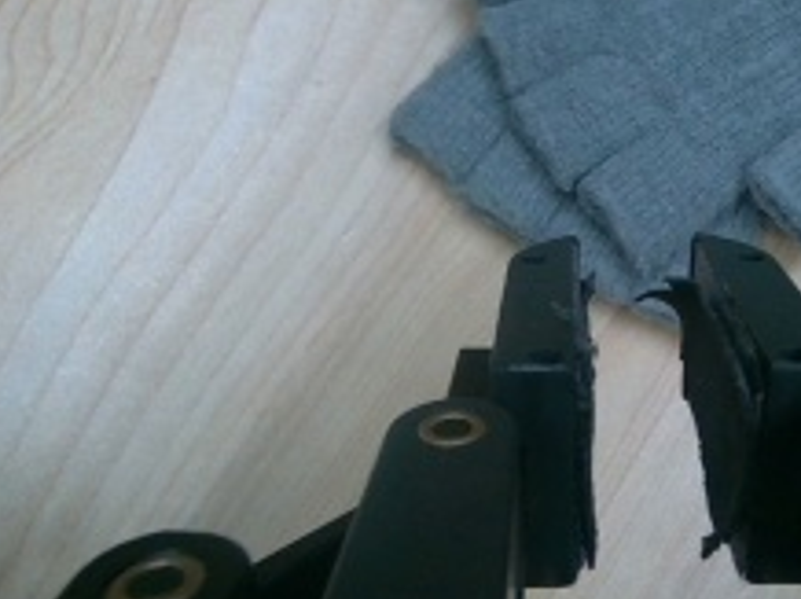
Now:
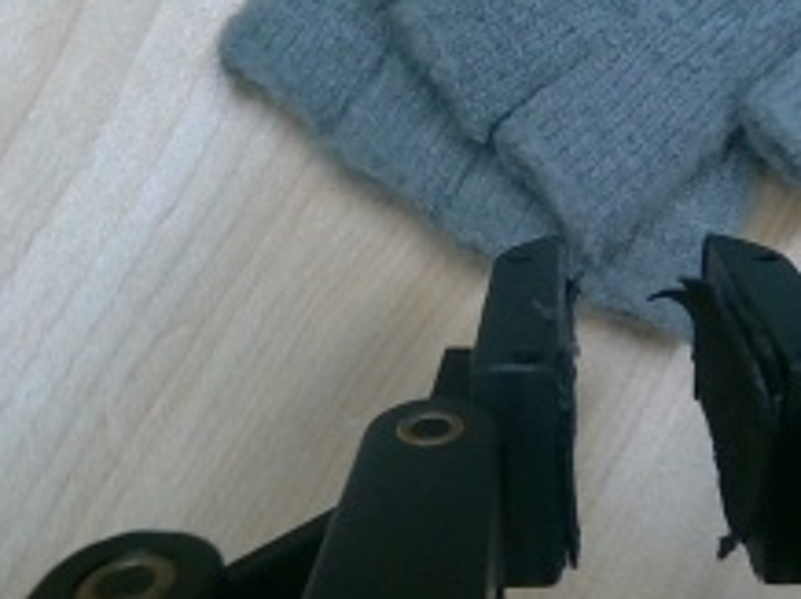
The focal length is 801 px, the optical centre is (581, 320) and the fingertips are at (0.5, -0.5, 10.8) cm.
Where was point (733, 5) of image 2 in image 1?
[742, 106]
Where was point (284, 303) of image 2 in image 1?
[419, 300]
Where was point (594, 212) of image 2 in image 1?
[645, 240]
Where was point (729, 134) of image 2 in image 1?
[739, 193]
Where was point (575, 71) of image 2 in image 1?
[633, 146]
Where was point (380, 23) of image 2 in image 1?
[499, 111]
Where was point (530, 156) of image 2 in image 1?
[602, 199]
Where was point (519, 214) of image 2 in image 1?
[591, 243]
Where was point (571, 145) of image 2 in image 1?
[630, 194]
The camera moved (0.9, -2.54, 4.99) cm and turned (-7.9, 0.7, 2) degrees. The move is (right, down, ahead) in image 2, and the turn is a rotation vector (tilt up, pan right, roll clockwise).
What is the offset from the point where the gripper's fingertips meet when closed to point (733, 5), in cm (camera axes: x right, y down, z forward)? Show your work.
In image 1: (742, 106)
Lens distortion: small, but the parallax is too slight for a reliable depth
Estimated depth ≈ 13.9 cm
Right of the camera = (x − centre x) × depth / focal length = (733 − 581) × 13.9 / 801 = 2.6 cm
Down from the camera = (y − centre y) × depth / focal length = (5 − 320) × 13.9 / 801 = -5.5 cm
Offset = (right, down, depth) − fingertips = (2.6, -5.5, 13.9) − (0.5, -0.5, 10.8) = (2.1, -5.0, 3.1) cm
Between the fingers? no
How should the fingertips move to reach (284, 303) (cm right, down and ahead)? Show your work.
In image 1: (419, 300)
Lens distortion: small
Corrected for the turn = (419, 300) rotated by (7.9, -0.7, -2) degrees = (404, 194)
Parallax in x = 404 − 284 = 120 px
Pixels from centre = 404 − 581 = -177 px
Depth = (focal length × move right − pixels from centre × move ahead) / parallax = (801 × 0.9 − (-177) × 4.99) / 120 = (720.9 − (-883.23)) / 120 = 1604.13 / 120 = 13.4 cm
Right of the camera = (x − centre x) × depth / focal length = (284 − 581) × 13.4 / 801 = -5.0 cm
Down from the camera = (y − centre y) × depth / focal length = (303 − 320) × 13.4 / 801 = -0.3 cm
Offset = (right, down, depth) − fingertips = (-5.0, -0.3, 13.4) − (0.5, -0.5, 10.8) = (-5.5, 0.2, 2.6) cm
Between the fingers? no
